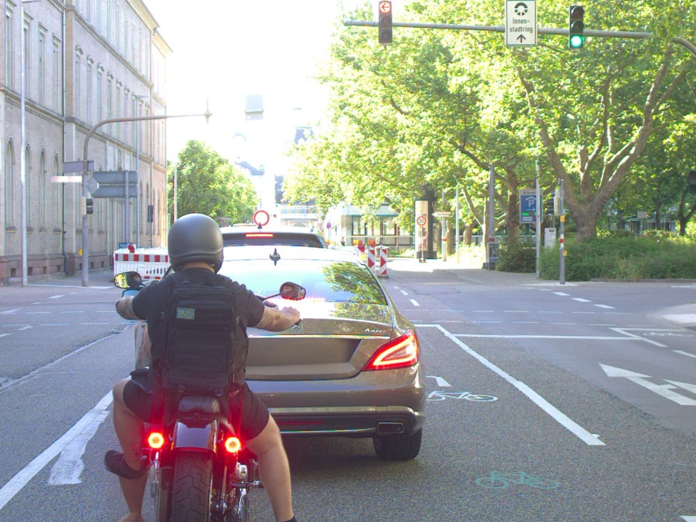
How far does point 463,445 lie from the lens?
1174 centimetres

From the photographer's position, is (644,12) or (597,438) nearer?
(597,438)

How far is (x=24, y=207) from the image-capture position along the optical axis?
5061 centimetres

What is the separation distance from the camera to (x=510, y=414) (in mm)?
13782

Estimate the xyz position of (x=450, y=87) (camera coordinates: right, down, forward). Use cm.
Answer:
(440, -739, 6902)

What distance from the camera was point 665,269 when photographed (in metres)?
53.0

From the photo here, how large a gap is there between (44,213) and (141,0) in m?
27.5

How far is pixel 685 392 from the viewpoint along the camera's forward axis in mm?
16194

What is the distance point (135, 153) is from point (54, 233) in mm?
20566

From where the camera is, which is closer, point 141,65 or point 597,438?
point 597,438

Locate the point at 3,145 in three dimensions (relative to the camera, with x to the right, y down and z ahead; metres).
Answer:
(-10.36, -3.45, 48.08)

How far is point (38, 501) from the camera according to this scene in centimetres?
935

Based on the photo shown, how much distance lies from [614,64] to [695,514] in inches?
1741

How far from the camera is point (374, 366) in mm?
9735

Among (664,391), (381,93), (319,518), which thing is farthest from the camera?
(381,93)

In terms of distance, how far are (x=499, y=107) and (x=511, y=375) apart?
41.5m

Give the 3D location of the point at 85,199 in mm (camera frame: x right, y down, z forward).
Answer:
(-9935, -2322, 60550)

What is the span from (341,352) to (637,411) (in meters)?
5.33

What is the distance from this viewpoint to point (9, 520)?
8.71 meters

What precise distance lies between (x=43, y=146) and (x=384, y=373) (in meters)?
45.0

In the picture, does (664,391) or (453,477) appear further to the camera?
(664,391)

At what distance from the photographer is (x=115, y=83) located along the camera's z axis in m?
69.7

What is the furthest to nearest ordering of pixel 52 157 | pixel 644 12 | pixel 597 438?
1. pixel 52 157
2. pixel 644 12
3. pixel 597 438
